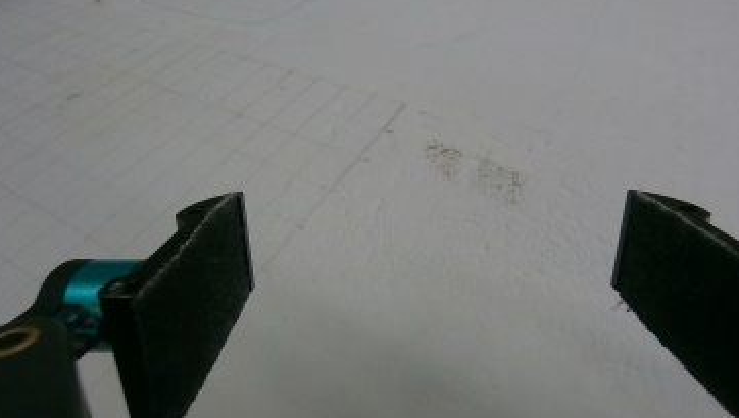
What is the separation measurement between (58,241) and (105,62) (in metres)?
0.155

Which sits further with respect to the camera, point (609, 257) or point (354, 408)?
point (609, 257)

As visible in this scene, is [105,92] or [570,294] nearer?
[570,294]

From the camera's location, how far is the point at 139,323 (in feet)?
0.208

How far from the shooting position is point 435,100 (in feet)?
0.782

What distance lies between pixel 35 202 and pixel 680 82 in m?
0.333

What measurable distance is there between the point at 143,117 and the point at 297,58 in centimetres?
9.6

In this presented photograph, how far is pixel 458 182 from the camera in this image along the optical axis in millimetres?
198

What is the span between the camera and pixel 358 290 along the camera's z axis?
166 mm

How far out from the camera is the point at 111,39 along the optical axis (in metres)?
0.315

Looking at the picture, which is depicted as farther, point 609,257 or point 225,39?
point 225,39

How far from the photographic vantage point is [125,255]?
0.607ft

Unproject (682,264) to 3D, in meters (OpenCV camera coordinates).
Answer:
(0.054, 0.010, 0.075)

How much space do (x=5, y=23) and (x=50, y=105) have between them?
0.486 ft

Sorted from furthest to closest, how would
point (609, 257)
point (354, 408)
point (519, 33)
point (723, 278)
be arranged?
1. point (519, 33)
2. point (609, 257)
3. point (354, 408)
4. point (723, 278)

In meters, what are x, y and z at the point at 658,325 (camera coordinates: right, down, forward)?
(0.055, 0.022, 0.082)

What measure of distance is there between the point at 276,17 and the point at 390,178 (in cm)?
18.7

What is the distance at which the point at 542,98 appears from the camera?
23.3 centimetres

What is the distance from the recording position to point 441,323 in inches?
6.08

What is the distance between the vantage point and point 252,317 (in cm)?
16.2

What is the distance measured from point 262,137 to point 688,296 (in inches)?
7.76

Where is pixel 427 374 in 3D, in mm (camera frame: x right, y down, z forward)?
(19, 53, 144)

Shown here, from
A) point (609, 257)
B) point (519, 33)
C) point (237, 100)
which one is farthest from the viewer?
point (519, 33)
